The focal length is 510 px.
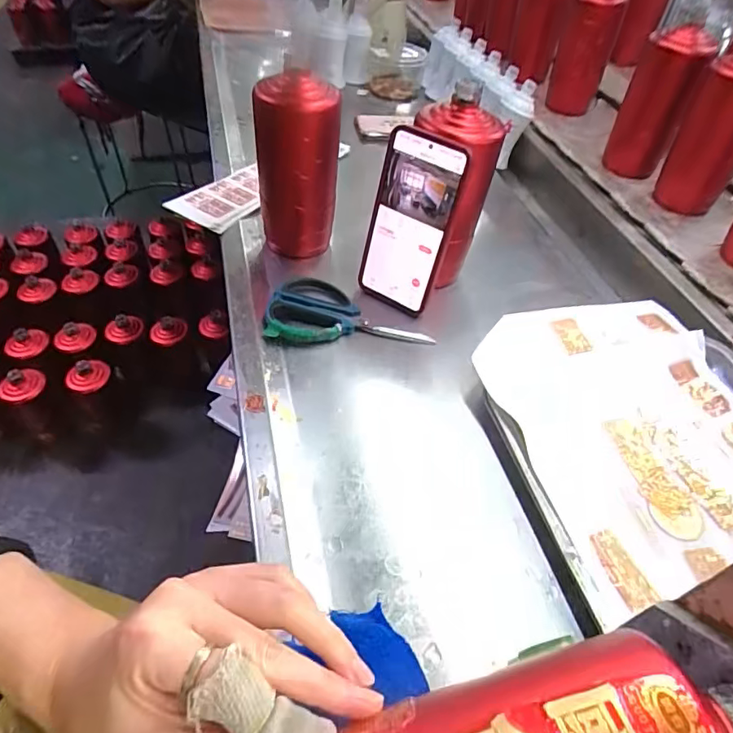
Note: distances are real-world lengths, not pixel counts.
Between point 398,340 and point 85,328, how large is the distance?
815 mm

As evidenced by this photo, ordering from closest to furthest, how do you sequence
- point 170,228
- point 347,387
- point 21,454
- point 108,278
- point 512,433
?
point 512,433, point 347,387, point 21,454, point 108,278, point 170,228

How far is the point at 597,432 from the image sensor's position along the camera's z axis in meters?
0.441

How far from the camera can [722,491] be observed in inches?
16.18

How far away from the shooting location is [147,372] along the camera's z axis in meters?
1.162

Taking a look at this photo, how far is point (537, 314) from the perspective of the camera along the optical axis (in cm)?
50.1

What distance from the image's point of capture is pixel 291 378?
1.536 feet

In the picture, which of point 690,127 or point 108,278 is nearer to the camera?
point 690,127

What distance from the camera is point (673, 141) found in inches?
27.46

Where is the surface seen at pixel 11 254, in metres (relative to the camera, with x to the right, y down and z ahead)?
(-0.844, -0.266, 1.221)

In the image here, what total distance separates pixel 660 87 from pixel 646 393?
479 mm

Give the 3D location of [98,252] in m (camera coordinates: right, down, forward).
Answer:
(-0.668, -0.285, 1.278)

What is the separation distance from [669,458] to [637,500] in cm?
5.8

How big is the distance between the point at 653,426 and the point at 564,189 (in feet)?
1.383

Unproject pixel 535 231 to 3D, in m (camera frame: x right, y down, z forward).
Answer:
(0.230, -0.183, 0.697)

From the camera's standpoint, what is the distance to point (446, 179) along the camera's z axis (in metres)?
0.458

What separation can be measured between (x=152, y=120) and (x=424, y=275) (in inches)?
67.29

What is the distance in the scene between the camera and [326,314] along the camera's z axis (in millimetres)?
512

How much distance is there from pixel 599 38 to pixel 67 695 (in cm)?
110.8

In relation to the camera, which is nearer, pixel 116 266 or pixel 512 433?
pixel 512 433

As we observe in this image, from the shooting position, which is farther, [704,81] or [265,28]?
[265,28]

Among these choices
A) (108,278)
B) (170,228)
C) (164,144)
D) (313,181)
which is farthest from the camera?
(164,144)

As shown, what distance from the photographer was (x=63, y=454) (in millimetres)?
1035
